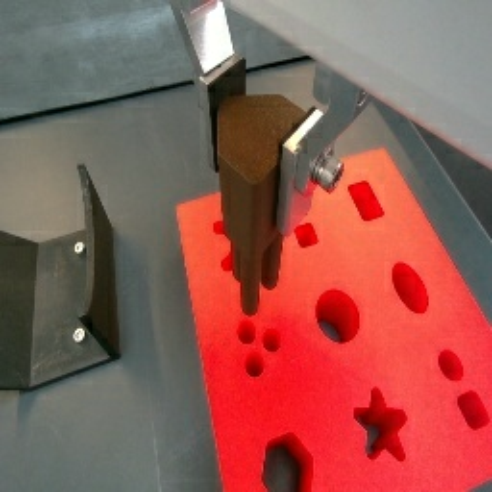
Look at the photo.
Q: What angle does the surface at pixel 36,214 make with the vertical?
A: 90 degrees
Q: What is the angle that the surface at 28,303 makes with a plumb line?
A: 37 degrees
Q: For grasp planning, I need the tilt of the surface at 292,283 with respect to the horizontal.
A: 0 degrees
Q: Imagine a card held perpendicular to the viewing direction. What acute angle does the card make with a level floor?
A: 33 degrees
